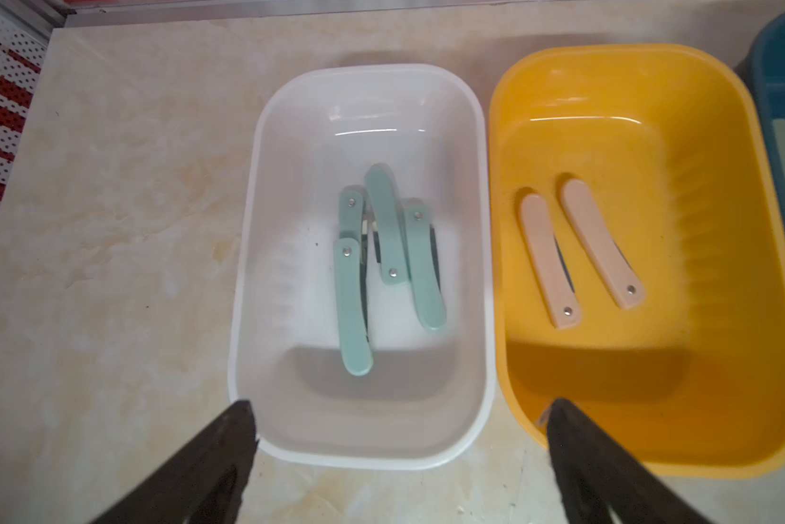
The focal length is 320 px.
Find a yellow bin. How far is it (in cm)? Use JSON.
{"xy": [686, 372], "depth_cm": 22.5}
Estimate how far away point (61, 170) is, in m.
0.318
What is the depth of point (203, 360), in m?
0.265
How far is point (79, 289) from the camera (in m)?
0.290
